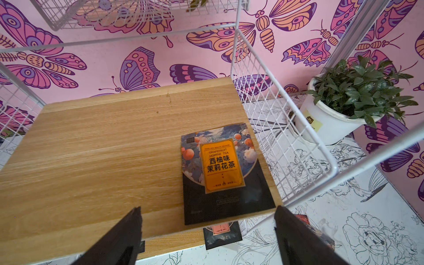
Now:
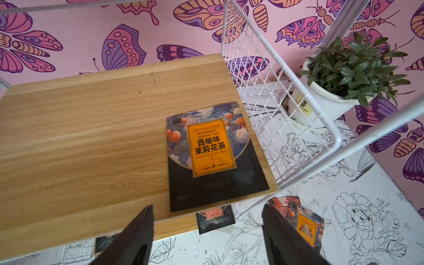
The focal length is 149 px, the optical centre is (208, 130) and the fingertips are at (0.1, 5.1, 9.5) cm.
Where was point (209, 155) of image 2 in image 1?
[220, 173]
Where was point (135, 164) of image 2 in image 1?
[153, 179]
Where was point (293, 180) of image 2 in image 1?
[300, 199]
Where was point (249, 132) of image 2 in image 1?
[257, 152]
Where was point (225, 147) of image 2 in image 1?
[234, 166]
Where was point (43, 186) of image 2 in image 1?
[73, 196]
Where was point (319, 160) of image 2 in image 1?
[319, 183]
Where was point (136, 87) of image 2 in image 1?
[154, 107]
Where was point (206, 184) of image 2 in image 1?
[217, 200]
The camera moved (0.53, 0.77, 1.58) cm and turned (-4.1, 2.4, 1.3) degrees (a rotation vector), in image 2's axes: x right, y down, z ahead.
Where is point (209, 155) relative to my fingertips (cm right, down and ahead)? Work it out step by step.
In image 1: (220, 173)
Lens distortion: small
With the camera's turn undone = (220, 173) rotated by (4.1, -2.4, -1.3) degrees = (214, 161)
Parallax in y = 161 − 155 = 6 px, too small to triangulate
Depth by eye ≈ 13.6 cm
Right of the camera ≈ 0.1 cm
Down from the camera ≈ 2.1 cm
Offset = (right, down, depth) − fingertips = (0.1, 2.1, 13.6) − (0.1, 5.1, 9.5) = (0.0, -3.0, 4.1) cm
Between the fingers? no
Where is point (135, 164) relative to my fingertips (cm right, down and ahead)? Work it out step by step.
In image 1: (153, 179)
Lens distortion: small
With the camera's turn undone = (153, 179) rotated by (4.1, -2.4, -1.3) degrees = (148, 169)
Parallax in x = 148 − 135 = 13 px
Pixels from centre = 148 − 208 = -60 px
Depth = (focal length × move right − pixels from centre × move ahead) / parallax = (149 × 0.53 − (-60) × 1.58) / 13 = (78.97 − (-94.8)) / 13 = 173.77 / 13 = 13.4 cm
Right of the camera ≈ -6.5 cm
Down from the camera ≈ 2.9 cm
Offset = (right, down, depth) − fingertips = (-6.5, 2.9, 13.4) − (0.1, 5.1, 9.5) = (-6.6, -2.2, 3.9) cm
Between the fingers? no
